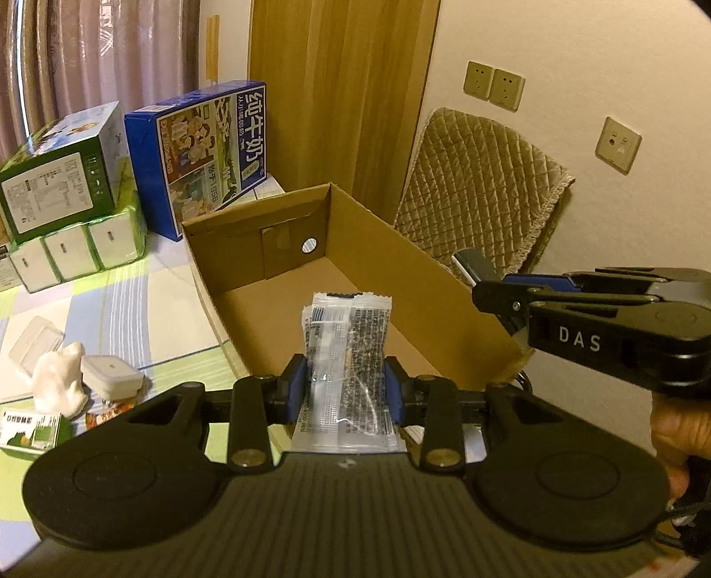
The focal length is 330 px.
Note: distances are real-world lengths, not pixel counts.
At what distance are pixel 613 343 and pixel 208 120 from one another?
0.586m

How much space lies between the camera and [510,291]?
0.165m

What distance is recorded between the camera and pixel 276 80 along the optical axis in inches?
24.25

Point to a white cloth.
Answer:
[58, 378]

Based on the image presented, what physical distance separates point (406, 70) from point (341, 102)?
8.57 inches

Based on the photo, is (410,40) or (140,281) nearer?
(140,281)

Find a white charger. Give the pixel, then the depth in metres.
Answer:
(111, 374), 0.282 metres

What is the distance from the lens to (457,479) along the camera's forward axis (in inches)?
2.10

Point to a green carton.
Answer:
(31, 427)

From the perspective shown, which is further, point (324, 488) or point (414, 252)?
point (414, 252)

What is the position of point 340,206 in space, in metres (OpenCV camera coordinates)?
(-0.009, -0.104, 0.445)

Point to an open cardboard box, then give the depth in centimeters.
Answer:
[427,267], 34.8 centimeters

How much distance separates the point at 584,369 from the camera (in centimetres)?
64.3

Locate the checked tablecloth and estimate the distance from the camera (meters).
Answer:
(147, 320), 0.396 meters

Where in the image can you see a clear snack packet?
(347, 356)

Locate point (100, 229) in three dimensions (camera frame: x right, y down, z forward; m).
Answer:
(-0.380, -0.082, 0.406)

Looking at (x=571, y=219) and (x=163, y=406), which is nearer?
(x=163, y=406)

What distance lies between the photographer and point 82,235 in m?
0.392

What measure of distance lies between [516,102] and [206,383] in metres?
0.805

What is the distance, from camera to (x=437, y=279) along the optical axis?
1.124ft

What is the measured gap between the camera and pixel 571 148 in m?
0.539

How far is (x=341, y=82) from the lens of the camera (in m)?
0.696

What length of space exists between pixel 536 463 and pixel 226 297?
441mm
